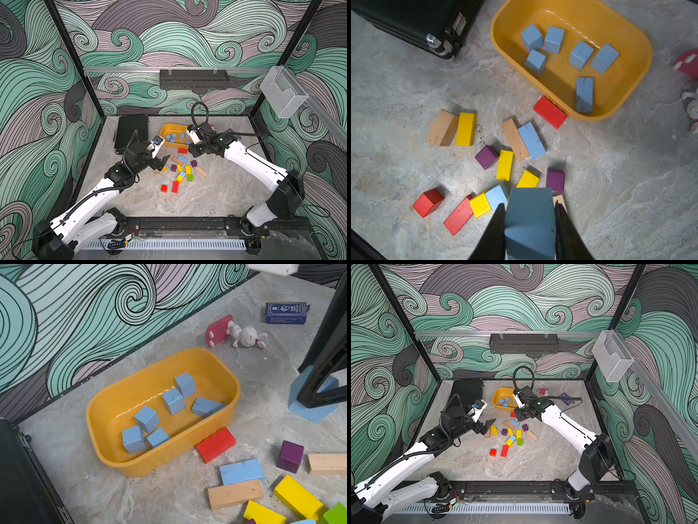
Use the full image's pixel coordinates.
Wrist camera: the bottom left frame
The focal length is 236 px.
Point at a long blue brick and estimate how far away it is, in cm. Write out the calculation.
Location: (241, 471)
Opposite edges: (221, 475), (262, 468)
Size in the image = √((262 - 221)² + (475 - 468)²) = 42 px
Actual size ≈ 6.1 cm
Distance from the camera = focal length · actual size / size in the image = 236 · 6.1 / 42 = 34.3 cm
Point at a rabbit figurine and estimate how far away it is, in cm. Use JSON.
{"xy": [247, 336], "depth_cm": 50.8}
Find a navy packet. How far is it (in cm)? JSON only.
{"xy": [285, 312], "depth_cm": 55.9}
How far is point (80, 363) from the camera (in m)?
0.56
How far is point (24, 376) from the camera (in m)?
0.50
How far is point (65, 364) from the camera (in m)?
0.54
